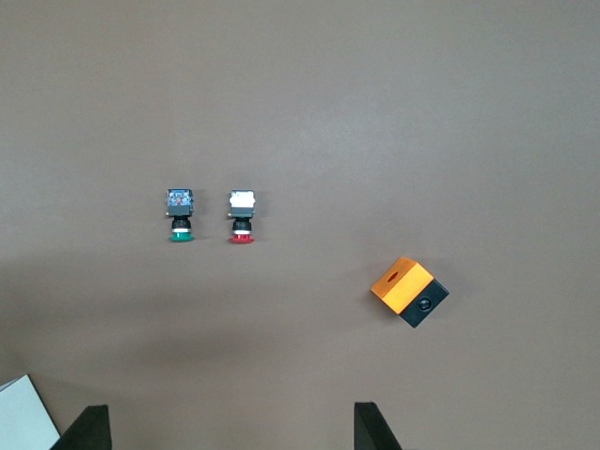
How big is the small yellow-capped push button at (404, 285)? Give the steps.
Actual span ≈ 8.8 cm
Endpoints: (388, 269), (430, 311)
Apparent span = √((430 − 388)² + (311 − 269)²) = 59 px
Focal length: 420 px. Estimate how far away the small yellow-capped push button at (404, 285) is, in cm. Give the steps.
Distance from the camera = focal length × actual span ÷ apparent span = 420 × 8.8 ÷ 59 = 62.6 cm
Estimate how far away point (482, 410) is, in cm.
68.3
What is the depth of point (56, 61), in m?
0.630
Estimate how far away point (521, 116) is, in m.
0.616
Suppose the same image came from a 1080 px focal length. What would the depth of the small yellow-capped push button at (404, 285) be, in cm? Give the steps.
Distance from the camera = focal length × actual span ÷ apparent span = 1080 × 8.8 ÷ 59 = 161.1 cm
